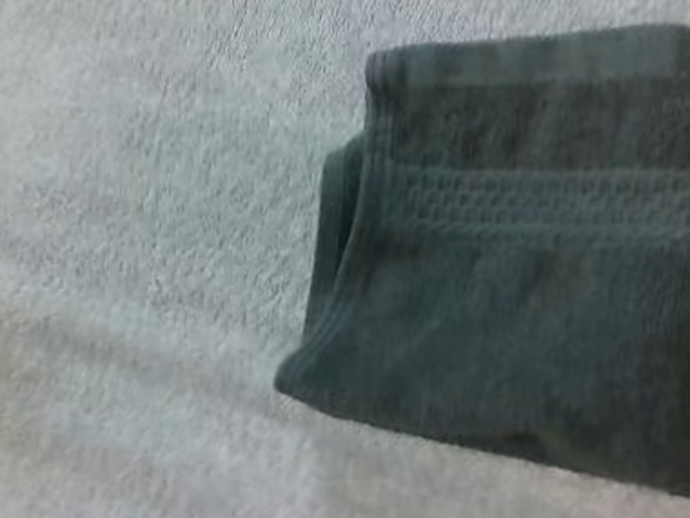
Depth estimate for the spot at (365, 75), please. Approximately 44.6 centimetres.
I want to know how far the spot at (140, 355) is from the spot at (365, 75). Approximately 14.8 centimetres.
Depth reading at the spot at (211, 478)? Approximately 42.7 centimetres.
Depth of the spot at (315, 55) from the viewer? Approximately 46.7 centimetres.
